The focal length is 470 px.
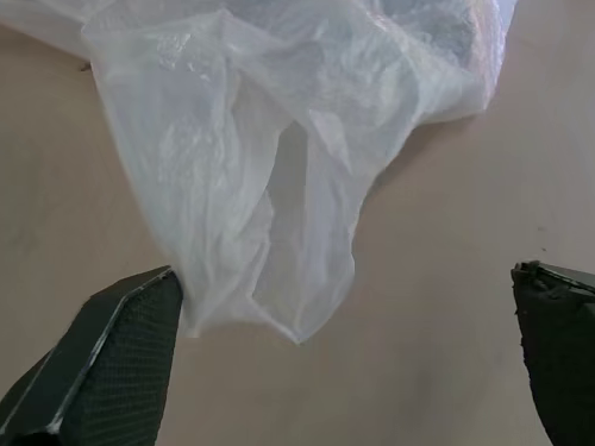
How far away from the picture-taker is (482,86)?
210mm

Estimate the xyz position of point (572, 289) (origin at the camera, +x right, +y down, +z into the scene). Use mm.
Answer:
(47, 11, 79)

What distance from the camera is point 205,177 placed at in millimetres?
107

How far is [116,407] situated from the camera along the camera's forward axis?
0.066 metres

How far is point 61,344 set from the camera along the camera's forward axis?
0.065 metres

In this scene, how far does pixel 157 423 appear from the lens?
8.0 centimetres

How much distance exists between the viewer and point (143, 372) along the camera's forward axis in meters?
0.076

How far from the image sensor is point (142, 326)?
0.078 meters

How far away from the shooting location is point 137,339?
0.076 m

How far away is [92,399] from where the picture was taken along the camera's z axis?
6.1cm
